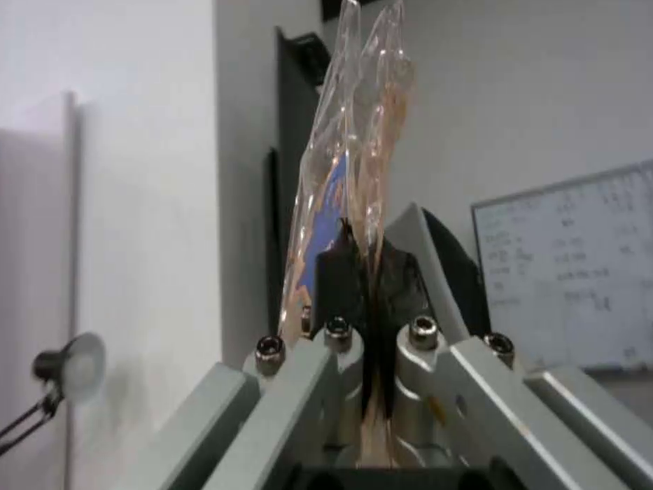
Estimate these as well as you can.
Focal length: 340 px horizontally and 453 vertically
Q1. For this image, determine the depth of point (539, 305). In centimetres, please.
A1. Its depth is about 243.4 centimetres.

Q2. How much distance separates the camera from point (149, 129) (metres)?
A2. Estimated at 1.048 metres.

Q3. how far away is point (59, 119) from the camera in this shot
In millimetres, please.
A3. It's 1151 millimetres away.

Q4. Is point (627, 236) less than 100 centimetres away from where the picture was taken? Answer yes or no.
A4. No

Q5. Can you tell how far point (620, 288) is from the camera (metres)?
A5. Roughly 2.291 metres from the viewpoint.

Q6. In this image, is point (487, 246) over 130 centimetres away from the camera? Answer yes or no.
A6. Yes

